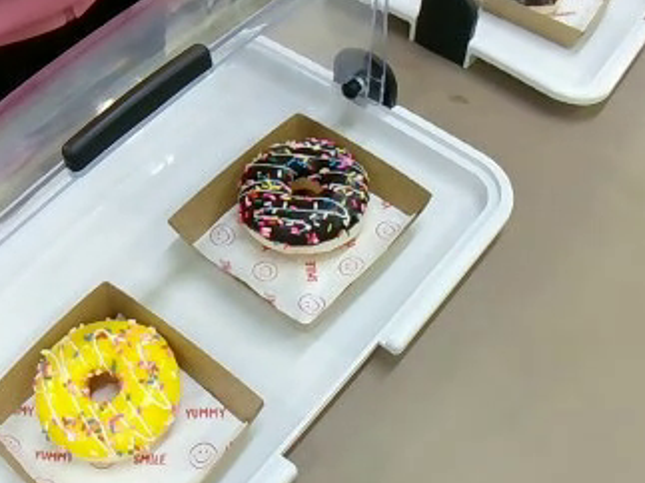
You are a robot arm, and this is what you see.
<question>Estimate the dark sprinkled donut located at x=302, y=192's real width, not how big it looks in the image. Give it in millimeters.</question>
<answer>91</answer>
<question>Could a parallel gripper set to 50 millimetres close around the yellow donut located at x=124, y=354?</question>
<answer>no</answer>
